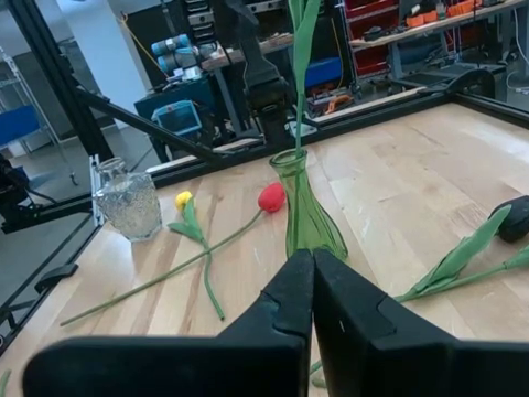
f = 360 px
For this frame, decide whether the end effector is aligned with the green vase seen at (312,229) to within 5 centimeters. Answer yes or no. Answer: No.
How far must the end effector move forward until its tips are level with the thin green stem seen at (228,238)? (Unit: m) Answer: 0.336 meters.
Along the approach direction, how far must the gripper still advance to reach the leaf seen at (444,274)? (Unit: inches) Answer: 6.5 inches.
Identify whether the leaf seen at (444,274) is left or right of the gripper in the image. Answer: Right.
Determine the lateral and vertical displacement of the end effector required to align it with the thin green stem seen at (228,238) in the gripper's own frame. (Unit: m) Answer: Left 0.083 meters; down 0.162 meters.
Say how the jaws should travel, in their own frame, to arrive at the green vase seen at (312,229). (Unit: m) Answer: Right 0.019 meters; down 0.092 meters; forward 0.215 meters.
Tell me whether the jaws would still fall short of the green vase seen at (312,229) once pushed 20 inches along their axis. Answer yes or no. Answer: No.
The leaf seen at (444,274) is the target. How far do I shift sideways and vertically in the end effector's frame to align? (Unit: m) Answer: Right 0.129 meters; down 0.110 meters.
